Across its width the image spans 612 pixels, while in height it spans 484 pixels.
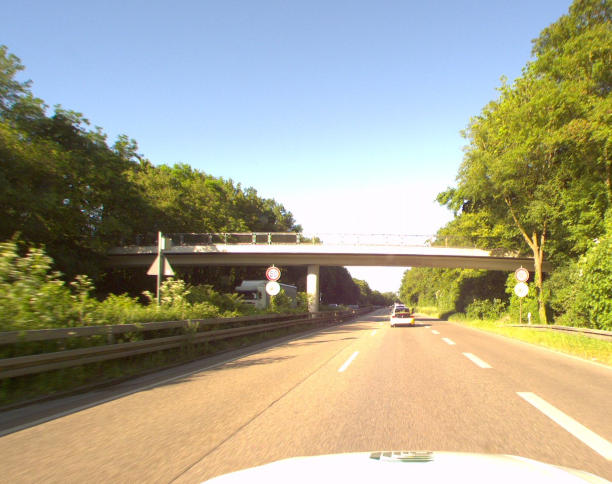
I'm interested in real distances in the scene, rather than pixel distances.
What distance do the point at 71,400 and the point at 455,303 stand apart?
4064 centimetres

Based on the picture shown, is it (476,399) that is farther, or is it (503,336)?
(503,336)

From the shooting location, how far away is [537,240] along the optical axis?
2230 cm

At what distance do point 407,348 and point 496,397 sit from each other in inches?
320

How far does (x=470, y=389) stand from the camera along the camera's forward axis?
6.33 meters

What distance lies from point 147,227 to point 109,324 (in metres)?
35.3

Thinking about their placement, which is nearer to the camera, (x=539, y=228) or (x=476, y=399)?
(x=476, y=399)

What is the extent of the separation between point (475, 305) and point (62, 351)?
33.9m

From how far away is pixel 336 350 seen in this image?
45.1 feet

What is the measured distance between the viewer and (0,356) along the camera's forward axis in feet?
25.1

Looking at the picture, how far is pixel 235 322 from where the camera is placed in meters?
16.4

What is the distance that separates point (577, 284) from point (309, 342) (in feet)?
42.3

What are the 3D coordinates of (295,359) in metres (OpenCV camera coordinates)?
(-0.28, 3.47, 11.63)

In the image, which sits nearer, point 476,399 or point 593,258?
point 476,399

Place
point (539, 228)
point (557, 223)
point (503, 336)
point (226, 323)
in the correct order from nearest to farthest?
point (226, 323)
point (503, 336)
point (557, 223)
point (539, 228)

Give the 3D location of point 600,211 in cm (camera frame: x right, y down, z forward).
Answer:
(1570, -184, 1827)

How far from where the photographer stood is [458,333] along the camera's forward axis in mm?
20023

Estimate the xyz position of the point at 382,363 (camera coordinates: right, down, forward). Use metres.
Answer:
(2.06, 3.21, 9.93)

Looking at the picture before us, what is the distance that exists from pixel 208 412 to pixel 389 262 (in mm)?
27702

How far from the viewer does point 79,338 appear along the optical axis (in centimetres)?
904

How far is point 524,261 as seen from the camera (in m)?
29.4

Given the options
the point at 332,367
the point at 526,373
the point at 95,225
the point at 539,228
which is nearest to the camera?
the point at 526,373

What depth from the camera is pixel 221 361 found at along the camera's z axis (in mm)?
11855
